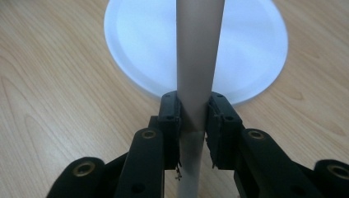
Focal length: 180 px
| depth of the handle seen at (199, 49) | 7 cm |
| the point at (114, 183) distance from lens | 6 cm |
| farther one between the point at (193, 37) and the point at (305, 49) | the point at (305, 49) |
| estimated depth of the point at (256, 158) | 6 cm |
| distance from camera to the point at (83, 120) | 16 cm |
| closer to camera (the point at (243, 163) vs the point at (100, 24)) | the point at (243, 163) |
